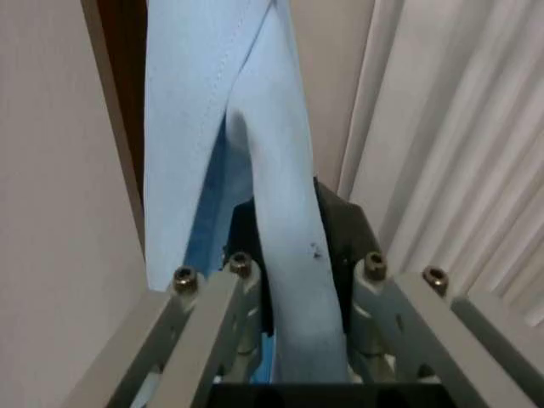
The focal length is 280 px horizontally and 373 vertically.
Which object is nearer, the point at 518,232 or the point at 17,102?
the point at 17,102

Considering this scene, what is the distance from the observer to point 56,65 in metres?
0.261

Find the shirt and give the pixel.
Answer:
(280, 170)

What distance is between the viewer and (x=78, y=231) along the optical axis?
332mm

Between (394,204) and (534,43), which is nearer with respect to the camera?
(534,43)

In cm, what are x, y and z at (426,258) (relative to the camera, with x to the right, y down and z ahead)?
(28.3, 7.1, 49.0)

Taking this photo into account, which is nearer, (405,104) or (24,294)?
(24,294)

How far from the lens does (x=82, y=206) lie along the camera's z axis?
0.324 meters

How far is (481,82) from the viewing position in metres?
0.363

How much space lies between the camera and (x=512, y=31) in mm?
328

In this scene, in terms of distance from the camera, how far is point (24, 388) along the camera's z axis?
1.208 feet

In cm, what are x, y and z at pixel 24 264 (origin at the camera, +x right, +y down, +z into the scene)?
(-28.0, 5.0, 31.1)

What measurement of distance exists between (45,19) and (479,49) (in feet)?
1.616

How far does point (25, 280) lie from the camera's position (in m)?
0.317

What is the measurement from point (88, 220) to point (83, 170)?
0.051 metres

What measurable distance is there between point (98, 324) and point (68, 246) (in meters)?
0.110

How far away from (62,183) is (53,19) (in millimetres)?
126

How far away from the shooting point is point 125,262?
0.384 m
